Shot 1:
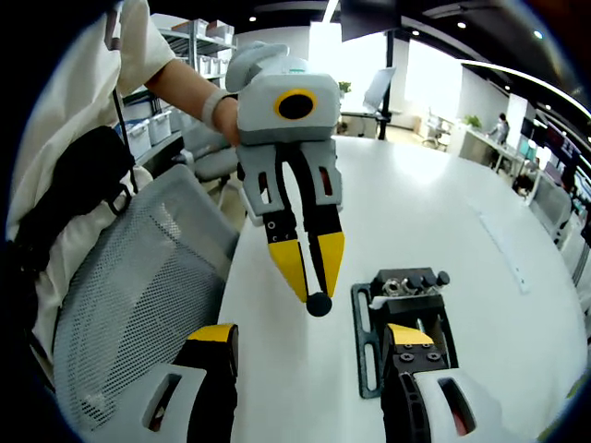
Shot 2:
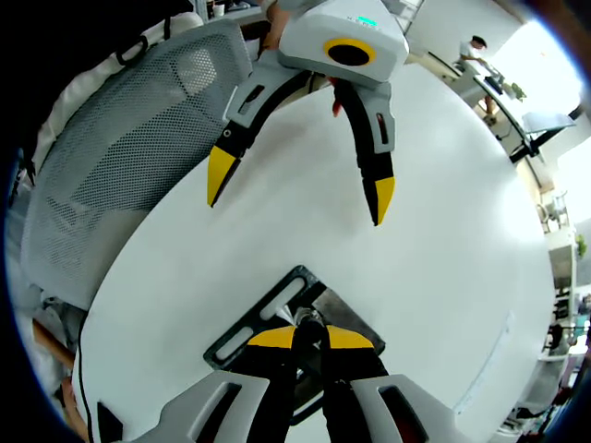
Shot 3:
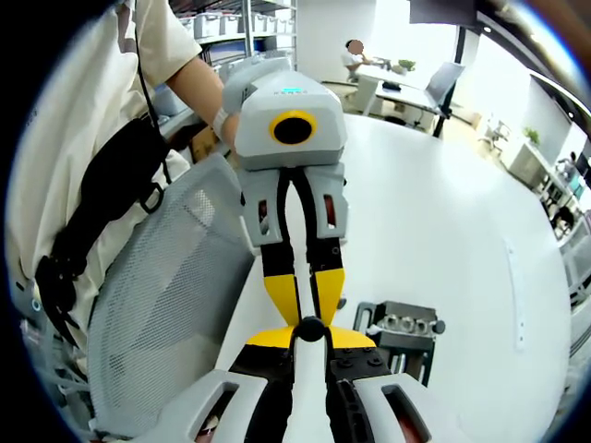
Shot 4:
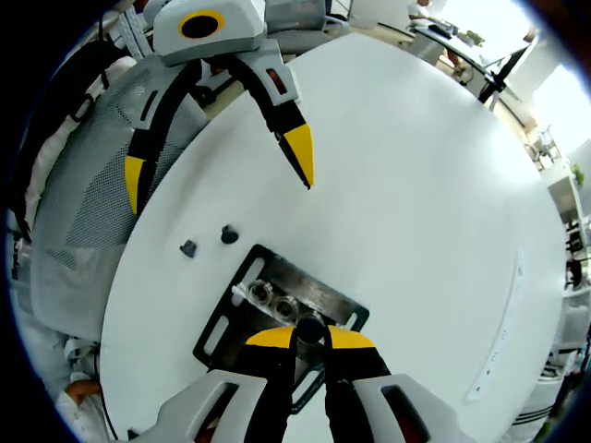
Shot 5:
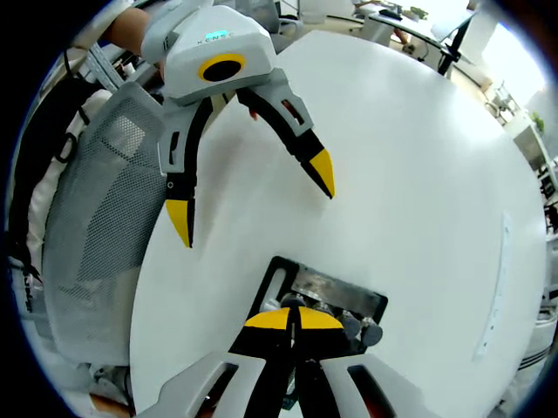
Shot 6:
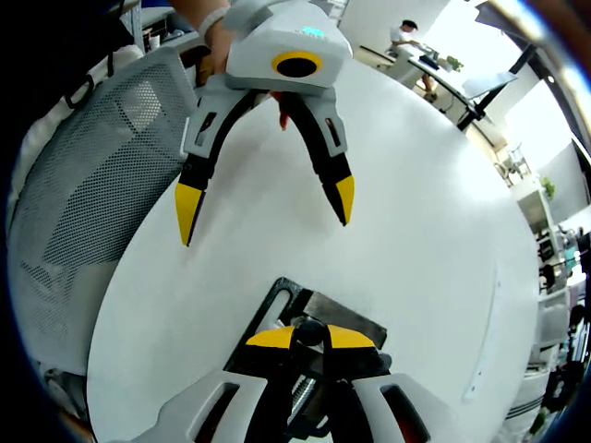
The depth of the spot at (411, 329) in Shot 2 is 195 mm.
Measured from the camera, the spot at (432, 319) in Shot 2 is 200 mm away.
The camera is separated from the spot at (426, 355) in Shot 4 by 176 mm.
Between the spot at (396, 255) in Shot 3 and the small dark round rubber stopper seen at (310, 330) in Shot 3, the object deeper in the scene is the spot at (396, 255) in Shot 3.
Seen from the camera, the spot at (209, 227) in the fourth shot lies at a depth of 204 mm.
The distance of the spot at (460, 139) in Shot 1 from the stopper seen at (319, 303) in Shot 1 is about 3571 mm.
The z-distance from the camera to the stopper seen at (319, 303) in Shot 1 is 132 mm.
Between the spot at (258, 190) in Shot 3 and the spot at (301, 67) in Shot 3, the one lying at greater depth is the spot at (301, 67) in Shot 3.
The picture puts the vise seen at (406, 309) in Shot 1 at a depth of 185 mm.
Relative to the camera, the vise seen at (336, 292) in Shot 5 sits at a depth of 145 mm.
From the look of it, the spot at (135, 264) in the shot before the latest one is 229 mm from the camera.
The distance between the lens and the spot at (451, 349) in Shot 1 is 169 mm.
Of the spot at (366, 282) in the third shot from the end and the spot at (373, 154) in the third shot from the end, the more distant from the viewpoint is the spot at (373, 154) in the third shot from the end.
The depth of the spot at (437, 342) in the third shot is 223 mm.
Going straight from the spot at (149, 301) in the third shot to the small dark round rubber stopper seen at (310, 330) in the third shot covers 225 mm.
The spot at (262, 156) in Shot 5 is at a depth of 228 mm.
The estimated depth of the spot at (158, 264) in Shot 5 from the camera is 204 mm.
